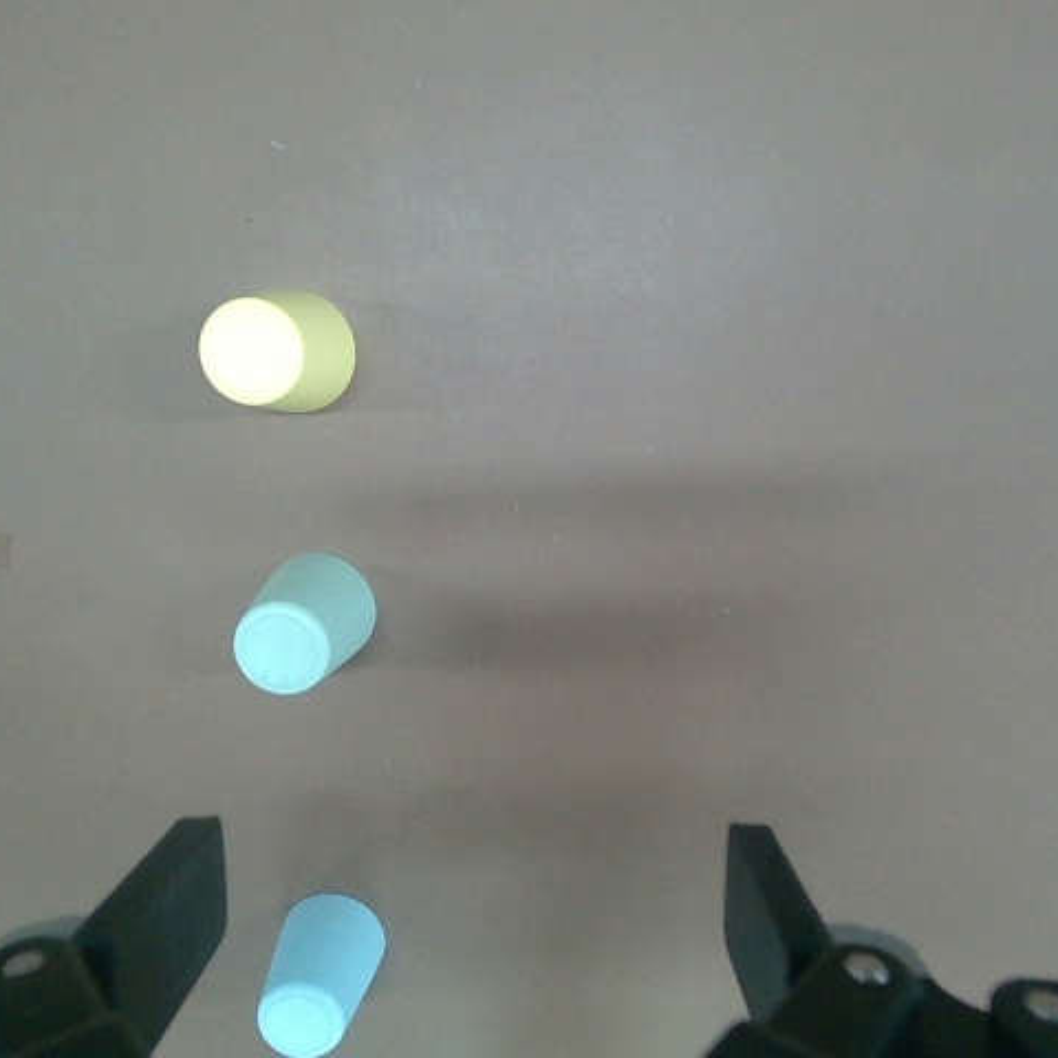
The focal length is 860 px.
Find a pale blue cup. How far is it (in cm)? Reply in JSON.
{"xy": [327, 957], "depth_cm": 55.7}
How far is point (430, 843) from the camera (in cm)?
60.2
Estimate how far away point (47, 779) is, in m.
0.60
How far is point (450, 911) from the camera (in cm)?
61.3
